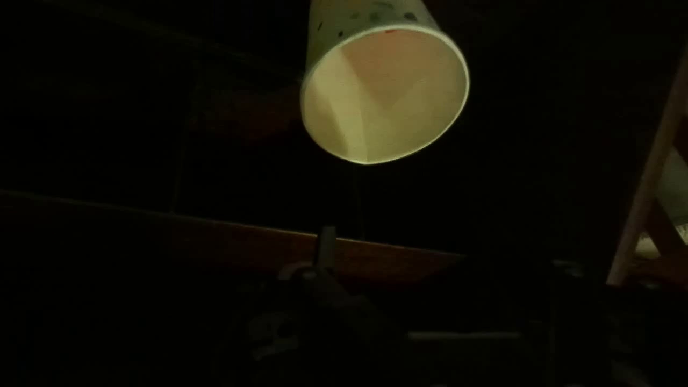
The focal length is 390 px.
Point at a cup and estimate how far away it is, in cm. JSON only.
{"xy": [384, 94], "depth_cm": 23.4}
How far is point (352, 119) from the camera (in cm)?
23.0
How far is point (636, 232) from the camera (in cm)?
24.4
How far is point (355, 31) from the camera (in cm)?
16.1
